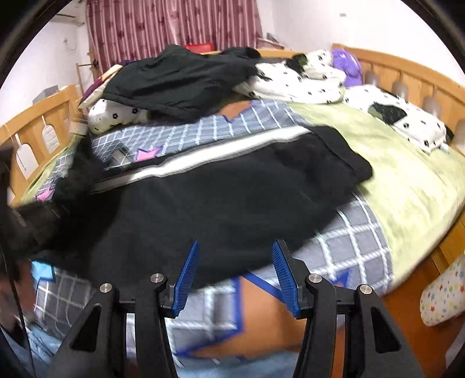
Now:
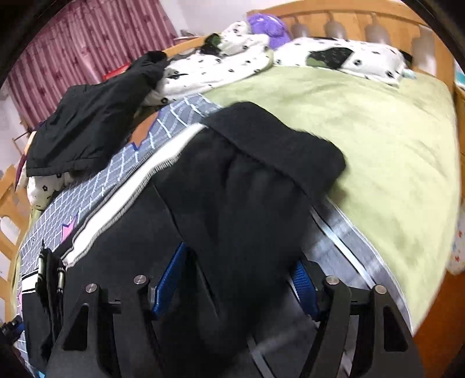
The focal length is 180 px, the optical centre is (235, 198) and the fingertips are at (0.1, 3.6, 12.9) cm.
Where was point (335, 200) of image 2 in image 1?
[362, 191]
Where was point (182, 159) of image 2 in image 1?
[294, 143]
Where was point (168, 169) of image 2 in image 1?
[283, 145]
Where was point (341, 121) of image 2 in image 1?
[377, 161]
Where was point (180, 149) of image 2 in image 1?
[294, 137]
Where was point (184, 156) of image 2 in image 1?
[297, 142]
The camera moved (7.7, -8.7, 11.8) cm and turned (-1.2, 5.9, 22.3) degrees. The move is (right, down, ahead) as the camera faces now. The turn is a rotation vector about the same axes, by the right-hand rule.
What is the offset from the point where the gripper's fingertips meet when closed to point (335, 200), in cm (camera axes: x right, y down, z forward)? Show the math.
In image 1: (362, 191)
Lens distortion: too large to triangulate
Depth ≈ 13.6 cm
Right of the camera ≈ 8.5 cm
Down from the camera ≈ 0.2 cm
Offset = (right, down, depth) − fingertips = (8.5, 0.2, 13.6) − (0.1, 3.6, 12.9) = (8.4, -3.4, 0.7) cm
Between the fingers? no
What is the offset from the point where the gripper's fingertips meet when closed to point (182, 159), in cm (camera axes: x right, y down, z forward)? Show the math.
In image 1: (294, 143)
Lens distortion: too large to triangulate
Depth ≈ 15.7 cm
Right of the camera ≈ -4.9 cm
Down from the camera ≈ -3.6 cm
Offset = (right, down, depth) − fingertips = (-4.9, -3.6, 15.7) − (0.1, 3.6, 12.9) = (-5.0, -7.2, 2.8) cm
Between the fingers? no
